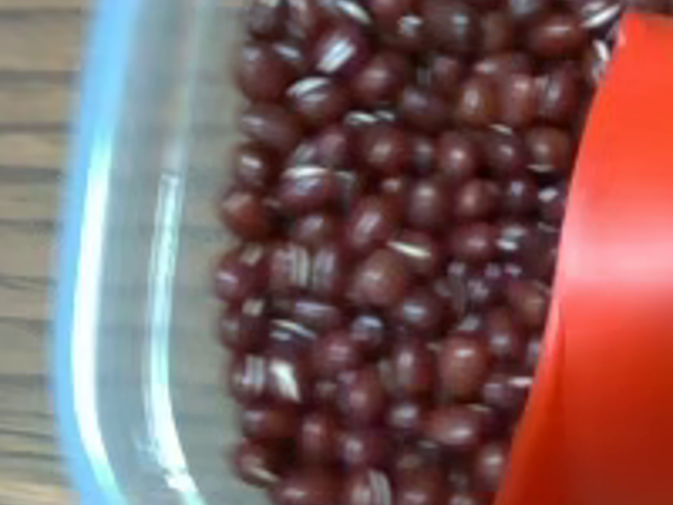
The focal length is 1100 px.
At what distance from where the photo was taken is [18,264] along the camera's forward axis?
20.4 cm

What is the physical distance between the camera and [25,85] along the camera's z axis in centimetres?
21.1

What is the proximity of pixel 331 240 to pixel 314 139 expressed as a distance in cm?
1.3

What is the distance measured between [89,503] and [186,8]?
0.083m

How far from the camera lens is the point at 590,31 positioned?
144mm

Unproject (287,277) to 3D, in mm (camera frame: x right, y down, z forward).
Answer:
(-6, 3, 143)

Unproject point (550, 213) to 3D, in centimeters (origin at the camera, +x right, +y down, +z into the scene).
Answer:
(2.8, -0.5, 14.2)

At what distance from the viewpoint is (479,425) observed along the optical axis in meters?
0.136

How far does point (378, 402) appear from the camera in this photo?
5.48 inches

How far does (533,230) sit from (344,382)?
3.1cm

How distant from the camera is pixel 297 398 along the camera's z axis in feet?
0.464

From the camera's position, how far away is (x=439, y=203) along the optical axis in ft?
0.464

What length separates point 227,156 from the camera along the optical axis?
0.143m

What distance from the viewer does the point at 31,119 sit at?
0.687ft

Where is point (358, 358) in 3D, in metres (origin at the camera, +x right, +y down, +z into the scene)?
(0.003, 0.014, 0.141)
